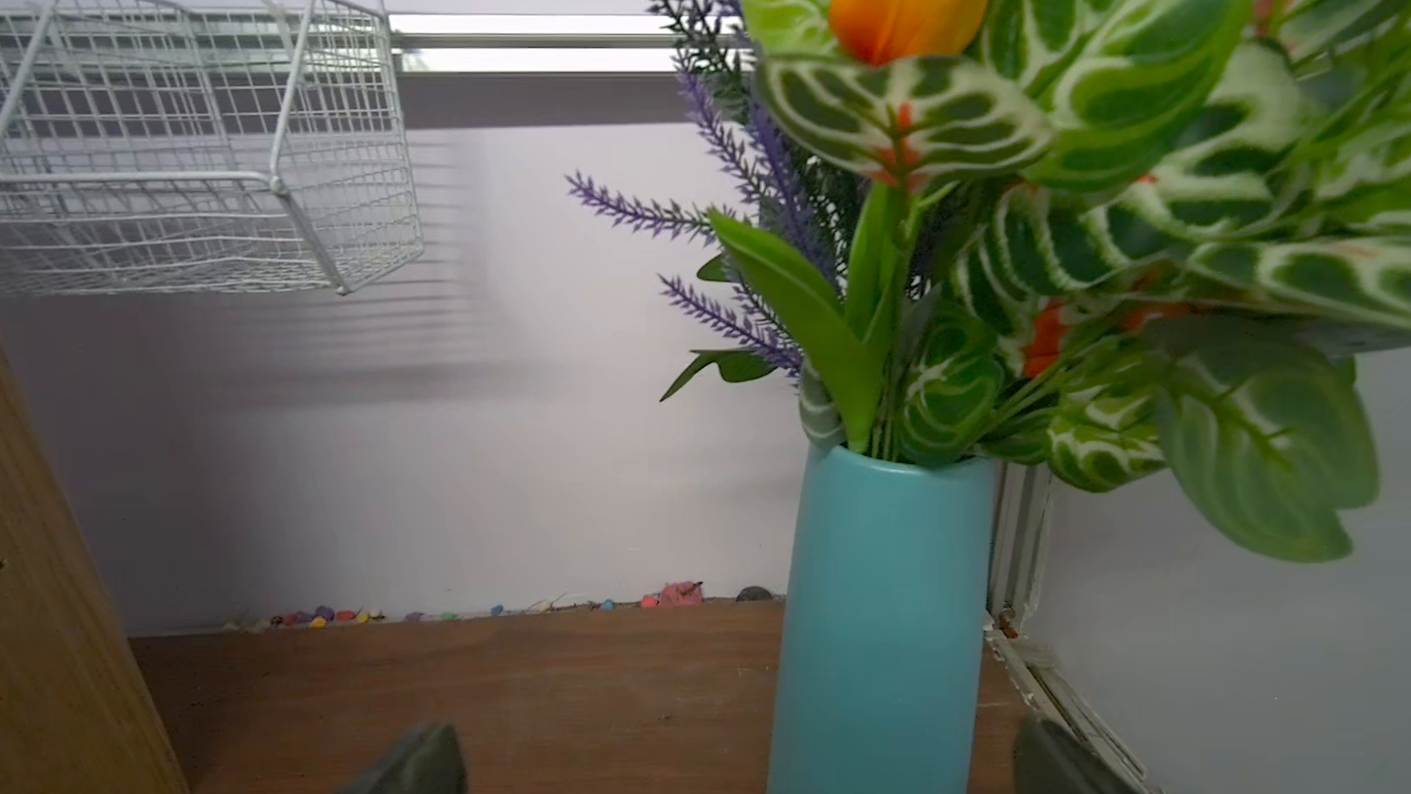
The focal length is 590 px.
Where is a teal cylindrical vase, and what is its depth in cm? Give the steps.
Location: (883, 632)
Endpoints: (778, 676), (976, 697)
Span in pixels = sqrt((976 - 778)^2 + (697 - 676)^2) = 199 px
True span: about 8.7 cm
Depth = focal length * true span / span in pixels = 590 * 8.7 / 199 = 25.8 cm
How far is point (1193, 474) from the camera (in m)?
0.139
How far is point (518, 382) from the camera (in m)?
0.467
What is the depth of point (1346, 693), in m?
0.281
